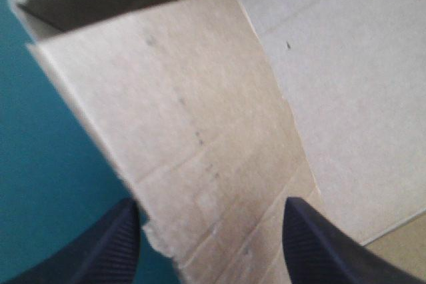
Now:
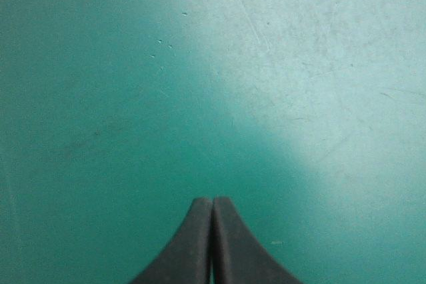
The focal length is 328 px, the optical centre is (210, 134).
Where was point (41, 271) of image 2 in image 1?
out of view
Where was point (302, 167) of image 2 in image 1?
out of view
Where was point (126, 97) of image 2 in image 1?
out of view
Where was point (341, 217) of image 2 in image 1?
out of view
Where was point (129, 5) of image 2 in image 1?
out of view
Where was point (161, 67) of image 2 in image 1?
out of view
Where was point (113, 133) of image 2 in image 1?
out of view
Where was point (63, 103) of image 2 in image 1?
out of view
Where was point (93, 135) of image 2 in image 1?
out of view
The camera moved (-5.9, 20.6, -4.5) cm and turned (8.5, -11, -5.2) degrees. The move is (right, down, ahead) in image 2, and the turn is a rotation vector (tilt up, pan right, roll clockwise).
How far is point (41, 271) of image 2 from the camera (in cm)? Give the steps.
Match in image 1: out of view, so can't triangulate
Depth ≈ 28.9 cm
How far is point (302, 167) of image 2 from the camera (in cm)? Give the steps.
Match in image 1: out of view, so can't triangulate
Depth ≈ 24.8 cm
